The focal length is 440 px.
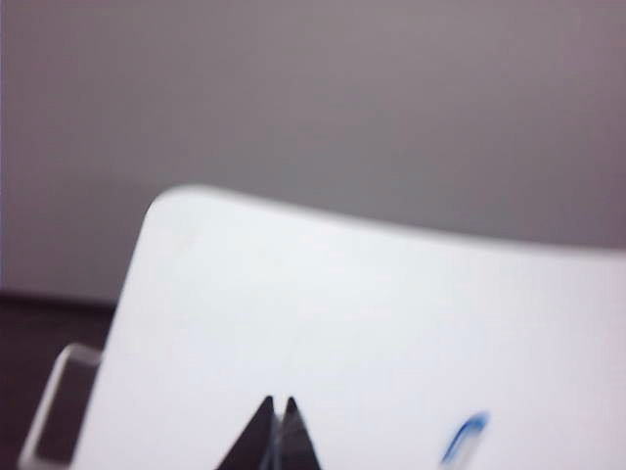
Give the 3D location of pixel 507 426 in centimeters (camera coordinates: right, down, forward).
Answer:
(14.0, 14.3, 33.7)

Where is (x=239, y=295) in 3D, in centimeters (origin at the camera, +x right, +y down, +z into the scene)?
(-6.9, 5.0, 37.2)

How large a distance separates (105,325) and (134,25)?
78.7 centimetres

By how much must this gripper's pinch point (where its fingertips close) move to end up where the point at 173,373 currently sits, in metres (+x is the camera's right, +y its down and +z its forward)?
(-0.091, 0.055, 0.208)

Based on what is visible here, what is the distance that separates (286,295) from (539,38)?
1.975 ft

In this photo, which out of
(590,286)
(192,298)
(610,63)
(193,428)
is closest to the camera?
(193,428)

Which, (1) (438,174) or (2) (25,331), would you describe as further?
(2) (25,331)

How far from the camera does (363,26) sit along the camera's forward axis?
2.210 ft

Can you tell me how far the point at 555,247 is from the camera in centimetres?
101.4

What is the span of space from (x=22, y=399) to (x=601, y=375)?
1.092 m

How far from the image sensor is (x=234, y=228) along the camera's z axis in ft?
1.435

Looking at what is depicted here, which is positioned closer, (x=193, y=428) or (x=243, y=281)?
(x=193, y=428)

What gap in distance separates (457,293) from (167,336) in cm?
27.8

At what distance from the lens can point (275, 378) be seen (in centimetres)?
32.0

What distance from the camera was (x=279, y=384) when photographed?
0.317 metres

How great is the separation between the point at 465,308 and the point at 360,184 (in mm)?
473

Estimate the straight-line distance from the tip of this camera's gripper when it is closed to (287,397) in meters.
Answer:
0.229

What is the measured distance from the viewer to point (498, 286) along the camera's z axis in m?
0.474

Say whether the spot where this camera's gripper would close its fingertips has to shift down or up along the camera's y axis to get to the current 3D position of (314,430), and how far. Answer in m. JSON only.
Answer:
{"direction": "down", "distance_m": 0.091}

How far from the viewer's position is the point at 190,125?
0.775 meters

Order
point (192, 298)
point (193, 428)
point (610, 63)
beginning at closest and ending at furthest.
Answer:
1. point (193, 428)
2. point (192, 298)
3. point (610, 63)

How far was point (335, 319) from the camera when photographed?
378 millimetres

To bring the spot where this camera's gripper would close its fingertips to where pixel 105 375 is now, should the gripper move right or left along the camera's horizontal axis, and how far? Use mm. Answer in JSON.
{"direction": "left", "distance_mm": 131}

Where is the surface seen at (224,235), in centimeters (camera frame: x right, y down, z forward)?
(-9.3, -0.1, 42.6)

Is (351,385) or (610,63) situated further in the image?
(610,63)

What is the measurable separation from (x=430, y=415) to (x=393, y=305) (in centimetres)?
10.7

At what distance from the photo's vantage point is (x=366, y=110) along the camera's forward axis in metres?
0.763
